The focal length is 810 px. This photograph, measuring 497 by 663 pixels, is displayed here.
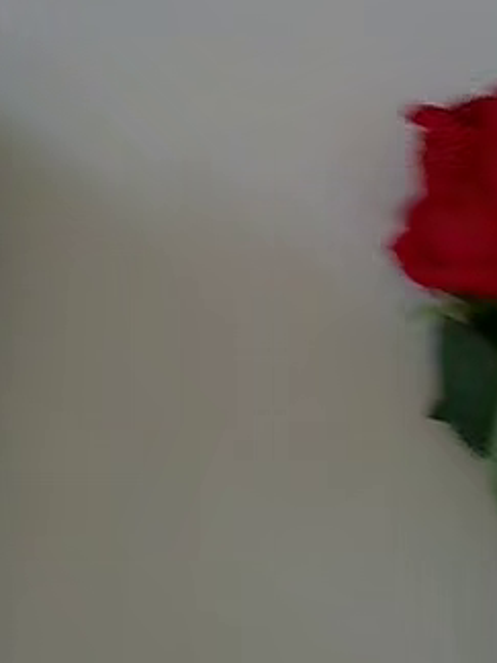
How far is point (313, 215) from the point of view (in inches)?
10.89

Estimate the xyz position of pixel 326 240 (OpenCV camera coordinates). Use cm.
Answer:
(2.7, -3.2, 27.9)

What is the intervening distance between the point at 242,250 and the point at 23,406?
90 millimetres

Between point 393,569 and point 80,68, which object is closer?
point 80,68

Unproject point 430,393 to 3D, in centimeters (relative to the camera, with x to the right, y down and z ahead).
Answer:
(6.6, 2.2, 29.4)

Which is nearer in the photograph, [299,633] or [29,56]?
[29,56]

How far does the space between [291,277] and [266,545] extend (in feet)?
0.32

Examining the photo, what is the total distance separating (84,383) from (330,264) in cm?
9.3

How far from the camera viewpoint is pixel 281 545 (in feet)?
0.95

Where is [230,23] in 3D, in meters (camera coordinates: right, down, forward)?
(-0.006, -0.103, 0.262)

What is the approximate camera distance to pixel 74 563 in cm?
27.8

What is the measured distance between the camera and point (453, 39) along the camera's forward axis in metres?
0.28

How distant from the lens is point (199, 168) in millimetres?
267

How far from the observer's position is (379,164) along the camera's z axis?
0.28 metres

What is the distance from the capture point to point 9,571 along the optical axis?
274 millimetres

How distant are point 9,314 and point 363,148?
5.21 inches

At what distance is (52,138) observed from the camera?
25.7cm

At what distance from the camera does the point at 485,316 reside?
0.902 feet

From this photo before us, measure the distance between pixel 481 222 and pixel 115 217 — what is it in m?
0.12

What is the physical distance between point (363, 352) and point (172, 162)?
3.70 inches
